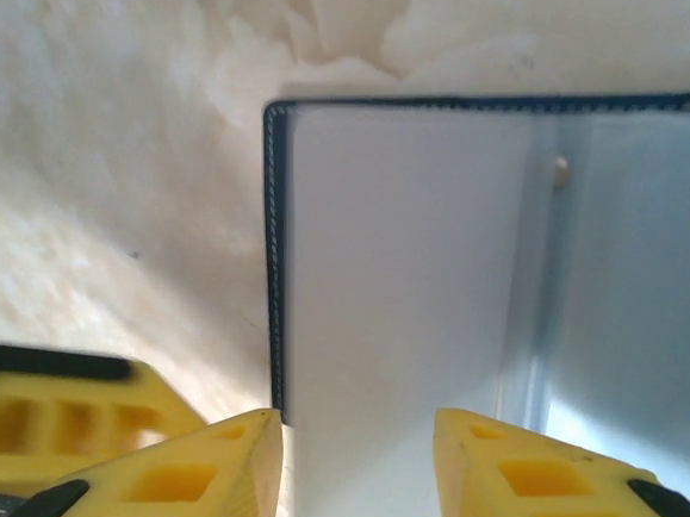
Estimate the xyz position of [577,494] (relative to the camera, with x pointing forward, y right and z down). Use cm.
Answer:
(6.4, 3.2, 3.3)

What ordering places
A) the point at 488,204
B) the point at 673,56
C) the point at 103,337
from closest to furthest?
the point at 673,56, the point at 488,204, the point at 103,337

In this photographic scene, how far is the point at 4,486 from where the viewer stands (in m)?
0.09

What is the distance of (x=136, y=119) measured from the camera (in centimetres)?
17.9

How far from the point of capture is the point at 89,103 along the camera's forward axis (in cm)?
19.2

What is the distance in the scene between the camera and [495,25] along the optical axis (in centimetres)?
10.6

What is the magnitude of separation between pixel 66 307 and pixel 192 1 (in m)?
0.16

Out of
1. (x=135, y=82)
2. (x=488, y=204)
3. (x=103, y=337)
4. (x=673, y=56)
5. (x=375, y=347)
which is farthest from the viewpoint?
(x=103, y=337)

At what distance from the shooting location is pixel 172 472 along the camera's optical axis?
7.1 cm

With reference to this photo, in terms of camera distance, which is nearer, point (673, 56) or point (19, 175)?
point (673, 56)

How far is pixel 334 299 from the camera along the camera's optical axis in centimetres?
14.5

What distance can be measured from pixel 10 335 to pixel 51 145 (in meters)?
0.13

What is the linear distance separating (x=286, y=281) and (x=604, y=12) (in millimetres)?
111

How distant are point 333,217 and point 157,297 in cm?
9.4

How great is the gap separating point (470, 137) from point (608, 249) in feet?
0.13

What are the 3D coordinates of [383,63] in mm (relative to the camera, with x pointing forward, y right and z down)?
(122, 10, -51)

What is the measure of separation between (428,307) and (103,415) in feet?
0.27

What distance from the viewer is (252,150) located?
0.496 ft

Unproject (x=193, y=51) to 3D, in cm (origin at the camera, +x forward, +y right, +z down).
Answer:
(15.6, -5.1, -6.9)

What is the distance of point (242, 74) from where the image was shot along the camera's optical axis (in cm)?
14.7

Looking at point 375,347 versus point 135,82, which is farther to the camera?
point 135,82

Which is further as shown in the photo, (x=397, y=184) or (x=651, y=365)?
(x=397, y=184)

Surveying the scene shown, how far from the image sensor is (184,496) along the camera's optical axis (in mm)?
72
